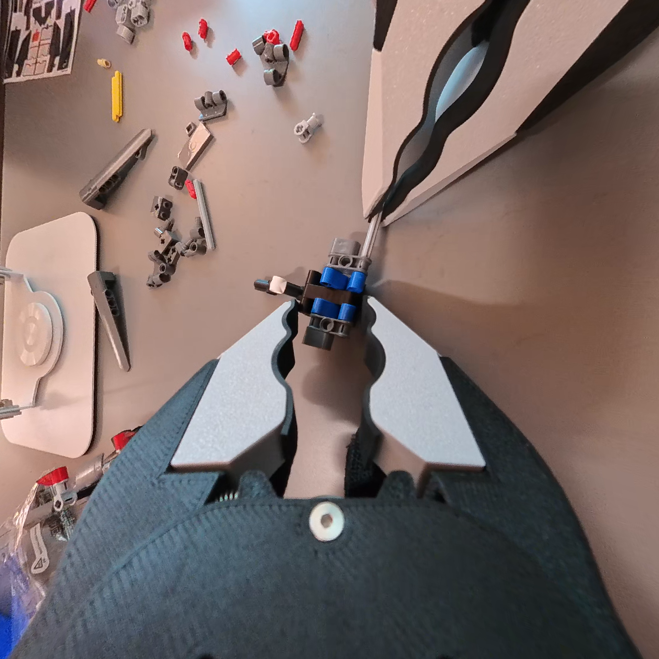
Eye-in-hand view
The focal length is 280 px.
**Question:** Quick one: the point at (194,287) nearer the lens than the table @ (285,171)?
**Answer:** no

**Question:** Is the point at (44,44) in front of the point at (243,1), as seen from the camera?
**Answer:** no

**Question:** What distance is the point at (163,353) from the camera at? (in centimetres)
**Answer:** 21.5 cm

